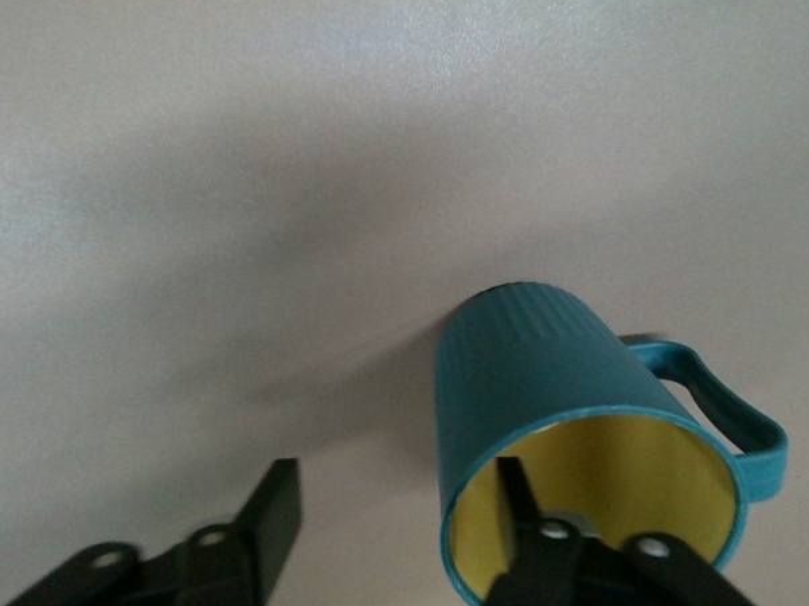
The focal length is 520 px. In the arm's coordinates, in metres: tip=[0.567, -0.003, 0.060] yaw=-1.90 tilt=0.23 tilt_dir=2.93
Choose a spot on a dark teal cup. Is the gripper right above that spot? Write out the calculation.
Dark teal cup: pixel (559, 382)
Spot straight below the gripper: (402, 379)
Error right in the image ≈ 0.046 m
Error up in the image ≈ 0.039 m
Image right, in the arm's axes = (cos(yaw), sin(yaw)) = (cos(-1.90), sin(-1.90)) = (-0.323, -0.946)
Image up, in the arm's axes = (-sin(yaw), cos(yaw)) = (0.946, -0.323)
Move = error right × image right + error up × image up = 0.046 × (-0.323, -0.946) + 0.039 × (0.946, -0.323) = (0.022, -0.056) m
New position = tip + move = (0.567, -0.003) + (0.022, -0.056) = (0.589, -0.059) m
Distance to move = √(0.022² + (-0.056)²) = 0.060 m
Lined up (within 0.02 m)? 0.060 ≥ 0.02, so no
